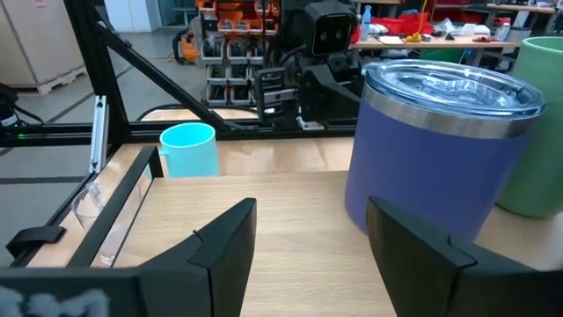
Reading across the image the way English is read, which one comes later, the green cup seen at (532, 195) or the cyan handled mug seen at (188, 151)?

the green cup

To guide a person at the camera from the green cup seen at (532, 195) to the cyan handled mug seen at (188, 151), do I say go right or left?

left

